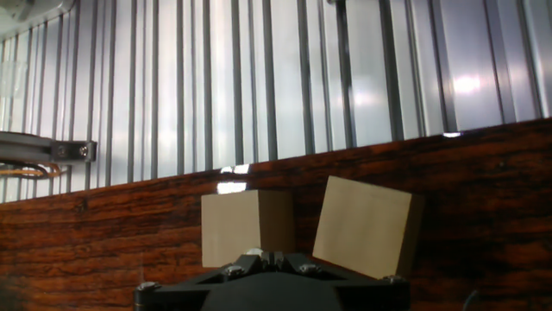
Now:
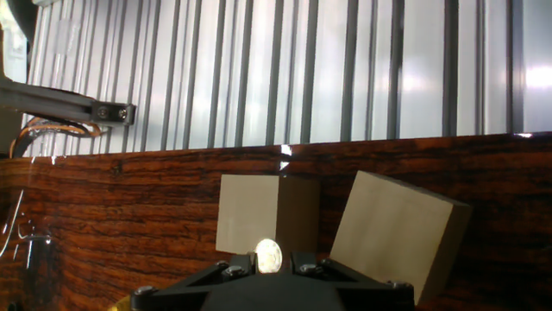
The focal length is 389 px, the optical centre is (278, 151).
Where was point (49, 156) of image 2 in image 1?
[1, 203]
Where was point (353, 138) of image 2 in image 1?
[316, 151]
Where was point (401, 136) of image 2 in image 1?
[358, 144]
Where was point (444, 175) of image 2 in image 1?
[398, 174]
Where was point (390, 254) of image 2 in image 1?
[365, 244]
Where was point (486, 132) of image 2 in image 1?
[427, 134]
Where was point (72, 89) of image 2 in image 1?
[23, 131]
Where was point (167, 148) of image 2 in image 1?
[135, 180]
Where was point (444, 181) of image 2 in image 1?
[399, 179]
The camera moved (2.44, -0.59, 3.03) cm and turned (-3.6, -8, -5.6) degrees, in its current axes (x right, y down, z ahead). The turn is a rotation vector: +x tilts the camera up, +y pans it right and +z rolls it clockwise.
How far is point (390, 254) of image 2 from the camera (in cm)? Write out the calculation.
Match in image 1: (365, 244)
Lens distortion: small
Without the rotation = (365, 244) rotated by (3.6, 8, 5.6) degrees = (414, 233)
Shift in x = 414 - 390 = 24 px
Pixels from centre = 414 - 278 = 136 px
Depth = (focal length · move right - pixels from centre · move ahead) / shift = (389 · 2.44 - 136 · 3.03) / 24 = (949.16 - 412.08) / 24 = 537.08 / 24 = 22.4 cm
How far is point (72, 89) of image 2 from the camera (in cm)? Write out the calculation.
Match in image 1: (23, 131)
Lens distortion: small
Without the rotation = (23, 131) rotated by (3.6, 8, 5.6) degrees = (97, 88)
Shift in x = 97 - 72 = 25 px
Pixels from centre = 97 - 278 = -181 px
Depth = (focal length · move right - pixels from centre · move ahead) / shift = (389 · 2.44 - (-181) · 3.03) / 25 = (949.16 - (-548.43)) / 25 = 1497.59 / 25 = 59.9 cm
